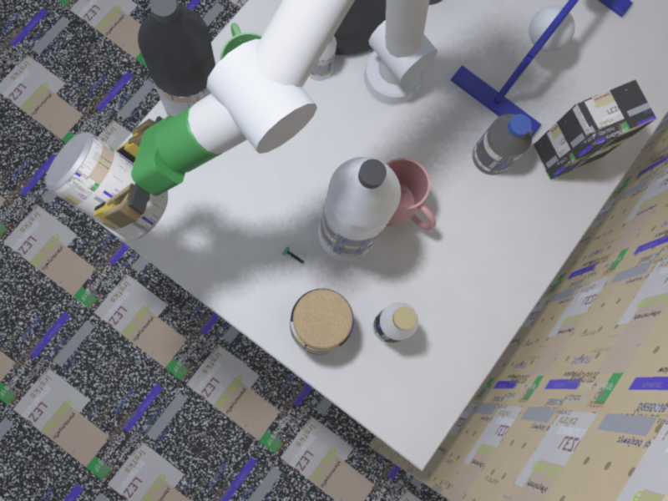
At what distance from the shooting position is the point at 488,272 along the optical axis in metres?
1.074

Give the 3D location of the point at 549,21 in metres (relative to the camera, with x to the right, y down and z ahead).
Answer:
(0.315, -0.336, 1.022)

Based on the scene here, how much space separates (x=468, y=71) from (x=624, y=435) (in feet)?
2.226

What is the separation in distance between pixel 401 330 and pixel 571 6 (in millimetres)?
517

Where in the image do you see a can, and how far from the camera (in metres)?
(98,181), 0.714 metres

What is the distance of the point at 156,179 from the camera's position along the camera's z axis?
2.243 feet

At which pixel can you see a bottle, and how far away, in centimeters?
(395, 323), 91.4 centimeters

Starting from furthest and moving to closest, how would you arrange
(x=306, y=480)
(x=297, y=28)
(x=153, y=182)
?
(x=306, y=480) → (x=153, y=182) → (x=297, y=28)

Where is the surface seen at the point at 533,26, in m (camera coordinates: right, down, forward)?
(0.298, -0.334, 1.039)

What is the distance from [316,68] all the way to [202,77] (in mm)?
232

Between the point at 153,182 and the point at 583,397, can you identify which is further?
the point at 583,397

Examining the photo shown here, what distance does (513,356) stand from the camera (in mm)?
1131

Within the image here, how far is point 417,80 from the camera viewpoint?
3.571 feet

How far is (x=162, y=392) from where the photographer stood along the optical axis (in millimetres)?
1782

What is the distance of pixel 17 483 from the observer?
1715 millimetres

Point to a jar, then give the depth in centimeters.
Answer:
[321, 321], 93.9 centimeters

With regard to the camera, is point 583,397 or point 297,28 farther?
point 583,397

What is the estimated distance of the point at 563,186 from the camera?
1.110m

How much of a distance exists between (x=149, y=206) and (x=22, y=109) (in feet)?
4.453

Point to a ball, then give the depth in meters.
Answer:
(559, 32), 1.023 meters

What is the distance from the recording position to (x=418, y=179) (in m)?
1.024
